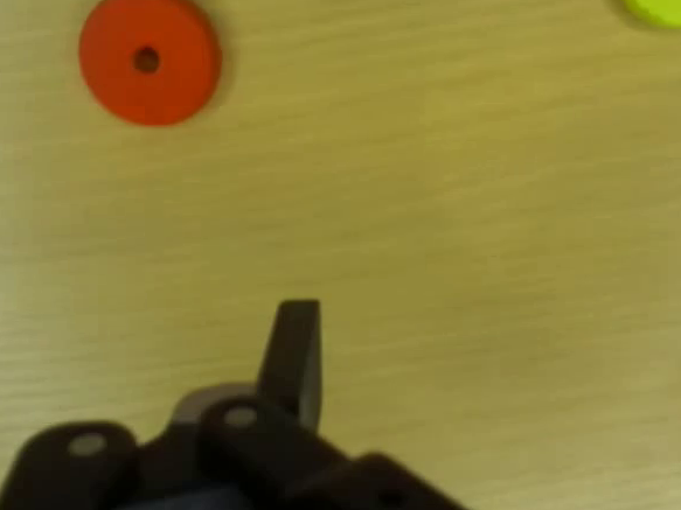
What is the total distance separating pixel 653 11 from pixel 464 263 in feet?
0.292

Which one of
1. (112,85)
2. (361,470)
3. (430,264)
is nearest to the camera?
(361,470)

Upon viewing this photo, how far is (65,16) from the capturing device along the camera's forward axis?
238mm

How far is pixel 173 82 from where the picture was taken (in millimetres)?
232

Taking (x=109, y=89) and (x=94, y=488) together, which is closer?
(x=94, y=488)

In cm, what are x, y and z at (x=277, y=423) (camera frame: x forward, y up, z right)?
(11.5, -2.2, -0.8)

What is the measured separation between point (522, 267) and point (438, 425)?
60mm

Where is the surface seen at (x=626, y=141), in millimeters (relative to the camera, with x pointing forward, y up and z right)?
(240, 33, 82)

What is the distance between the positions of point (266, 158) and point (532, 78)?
0.079 metres

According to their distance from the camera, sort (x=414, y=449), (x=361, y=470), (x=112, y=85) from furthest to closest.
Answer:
(x=414, y=449), (x=112, y=85), (x=361, y=470)

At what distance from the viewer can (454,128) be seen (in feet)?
0.795

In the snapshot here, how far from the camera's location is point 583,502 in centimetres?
28.4

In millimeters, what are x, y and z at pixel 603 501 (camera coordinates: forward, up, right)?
(284, -82, 87)

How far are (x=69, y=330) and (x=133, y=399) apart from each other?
30mm

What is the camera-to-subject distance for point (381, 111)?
24.2cm

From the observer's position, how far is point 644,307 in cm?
25.8

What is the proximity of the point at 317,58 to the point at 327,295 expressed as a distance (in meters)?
0.072

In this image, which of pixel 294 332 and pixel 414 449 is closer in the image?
pixel 294 332

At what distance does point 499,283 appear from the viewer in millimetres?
258

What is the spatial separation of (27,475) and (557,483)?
8.39 inches

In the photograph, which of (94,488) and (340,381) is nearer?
(94,488)

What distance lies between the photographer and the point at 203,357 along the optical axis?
10.73 inches

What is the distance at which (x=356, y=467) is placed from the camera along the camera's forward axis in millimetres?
98
